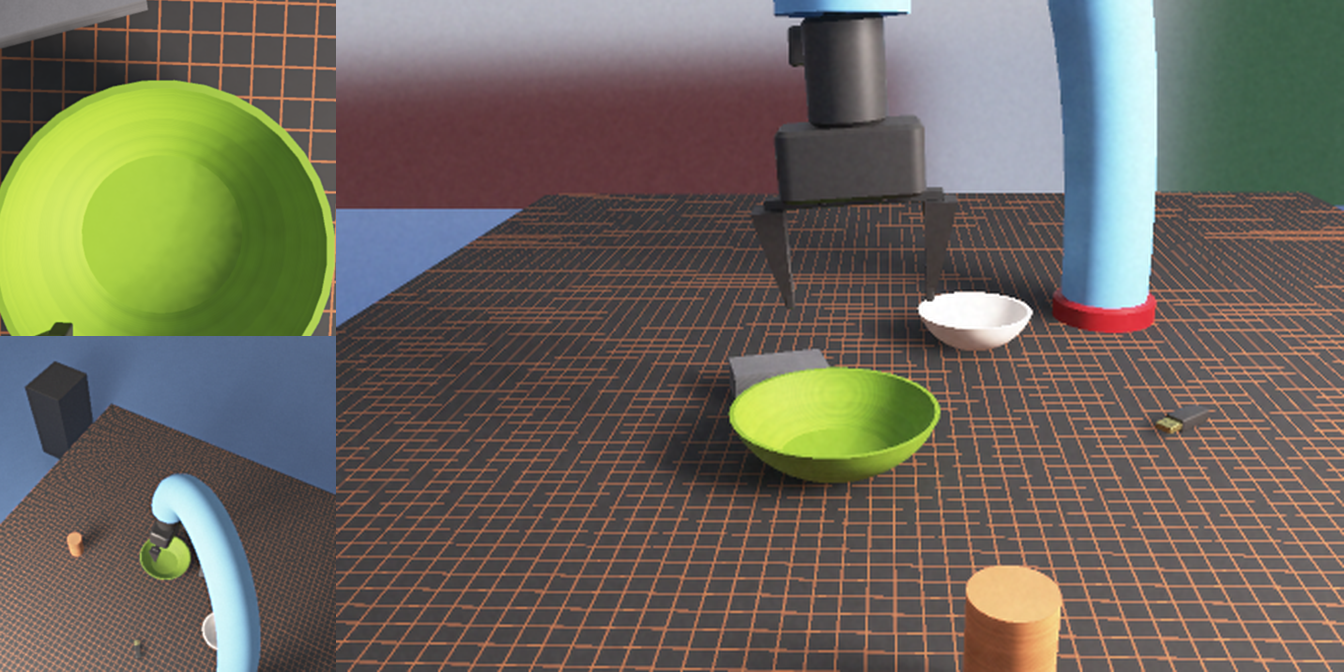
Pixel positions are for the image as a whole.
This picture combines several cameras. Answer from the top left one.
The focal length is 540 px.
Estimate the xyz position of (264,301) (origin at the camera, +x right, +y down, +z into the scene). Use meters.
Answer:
(0.041, 0.057, 0.230)

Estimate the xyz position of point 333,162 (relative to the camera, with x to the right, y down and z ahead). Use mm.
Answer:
(74, -2, 240)

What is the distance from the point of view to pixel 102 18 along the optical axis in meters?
0.223

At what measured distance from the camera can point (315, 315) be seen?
21.0cm

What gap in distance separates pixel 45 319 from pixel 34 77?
0.103 meters

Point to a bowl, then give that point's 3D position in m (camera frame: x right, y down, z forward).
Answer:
(164,235), at (-0.001, 0.030, 0.239)

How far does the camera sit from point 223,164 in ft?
0.759

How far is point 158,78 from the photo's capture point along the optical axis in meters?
0.234

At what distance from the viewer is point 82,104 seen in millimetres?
200

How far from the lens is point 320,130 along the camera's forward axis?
23.8 centimetres

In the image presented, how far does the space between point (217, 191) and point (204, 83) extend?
0.158 feet

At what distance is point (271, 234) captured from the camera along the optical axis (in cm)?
23.1

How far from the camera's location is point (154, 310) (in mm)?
242
